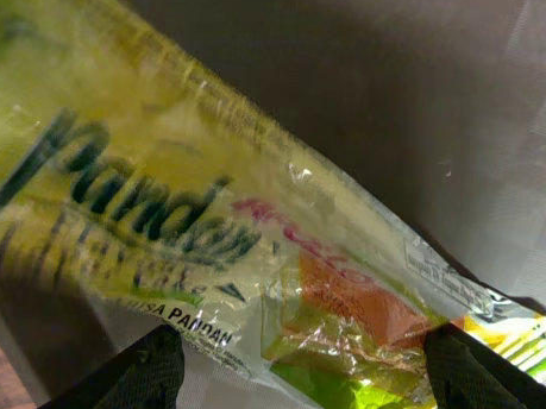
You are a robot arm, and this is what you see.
the spot at pixel (x=522, y=295) depth (from camera) (inches) = 3.5
the spot at pixel (x=110, y=325)–the spot at pixel (x=218, y=13) distance (inches) = 3.3
the spot at pixel (x=301, y=71) depth (inches) = 3.5
